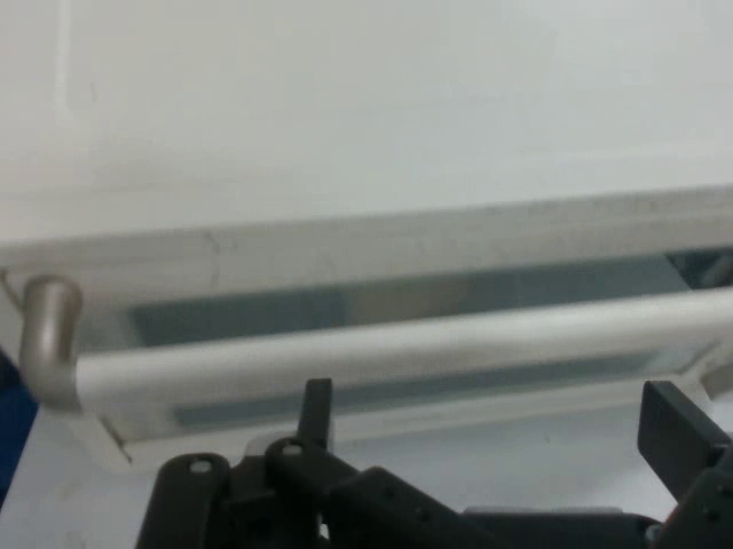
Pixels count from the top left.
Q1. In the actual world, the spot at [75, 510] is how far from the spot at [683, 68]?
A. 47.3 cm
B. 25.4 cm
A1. A

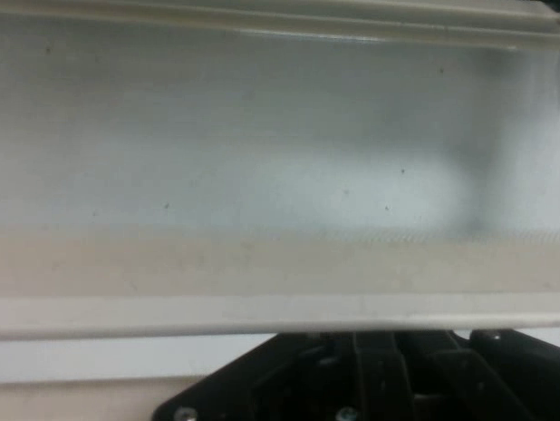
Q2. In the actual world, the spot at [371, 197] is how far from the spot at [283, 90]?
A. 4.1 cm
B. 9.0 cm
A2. B

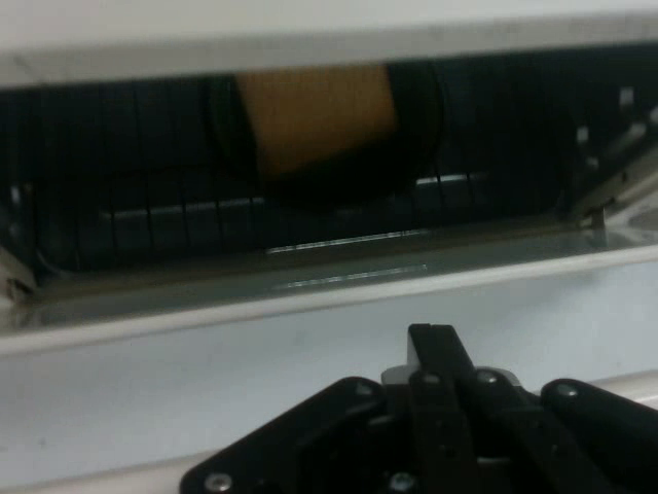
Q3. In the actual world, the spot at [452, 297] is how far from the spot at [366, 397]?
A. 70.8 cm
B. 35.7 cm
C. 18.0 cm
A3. B

